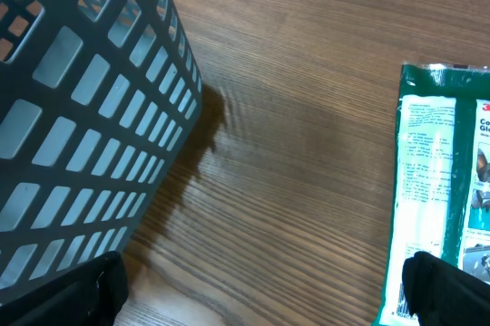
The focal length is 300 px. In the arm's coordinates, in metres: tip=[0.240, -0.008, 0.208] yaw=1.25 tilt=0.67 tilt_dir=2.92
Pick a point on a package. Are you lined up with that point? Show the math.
Package: pixel (469, 113)
Spot straight below the gripper: (284, 239)
Offset right in the picture ~ 0.190 m
Offset up in the picture ~ 0.128 m
Picture right, in the arm's axes = (cos(yaw), sin(yaw)) = (cos(1.25), sin(1.25)) = (0.315, 0.949)
Picture up, in the arm's axes = (-sin(yaw), cos(yaw)) = (-0.949, 0.315)
Move = offset right * picture right + offset up * picture up = 0.190 * (0.315, 0.949) + 0.128 * (-0.949, 0.315) = (-0.062, 0.221) m
Target = tip + move = (0.240, -0.008) + (-0.062, 0.221) = (0.178, 0.213) m
Length of the move = sqrt((-0.062)**2 + 0.221**2) = 0.230 m
Lined up (within 0.02 m)? 0.230 >= 0.02, so no
